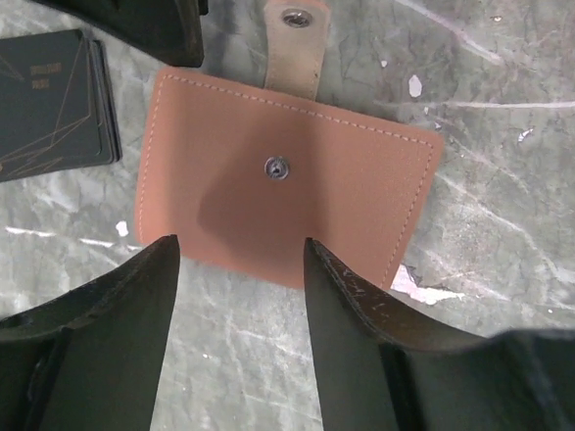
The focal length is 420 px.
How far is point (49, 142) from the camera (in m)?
0.19
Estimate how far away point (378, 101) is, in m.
0.17
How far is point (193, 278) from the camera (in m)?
0.20
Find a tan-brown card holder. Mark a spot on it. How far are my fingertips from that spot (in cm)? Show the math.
Where the fingertips would meet: pixel (240, 248), depth ≈ 14.9 cm
Tan-brown card holder: pixel (233, 134), depth ≈ 15.4 cm
Ahead = object depth - fingertip depth = 15.4 - 14.9 = 0.5 cm
Right of the fingertips ≈ -0.3 cm
Down from the fingertips ≈ -4.1 cm
Distance = sqrt(ahead^2 + right^2 + down^2) = sqrt(0.5^2 + (-0.3)^2 + (-4.1)^2) = 4.1 cm
